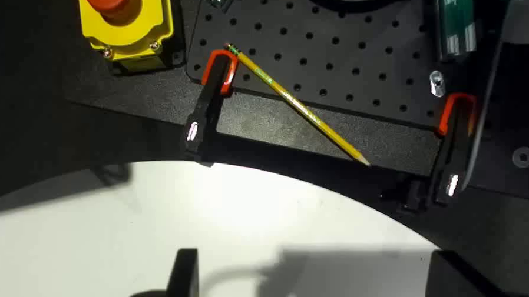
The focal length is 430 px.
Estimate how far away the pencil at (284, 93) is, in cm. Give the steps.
Actual span ≈ 17.6 cm
Endpoints: (226, 44), (368, 165)
Span in the image = √((368 - 226)² + (165 - 44)²) = 187 px
Depth = focal length × actual span / span in the image = 430 × 17.6 / 187 = 40.5 cm
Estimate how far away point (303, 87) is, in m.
0.405
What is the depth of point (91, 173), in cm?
48.9
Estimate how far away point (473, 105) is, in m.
0.374
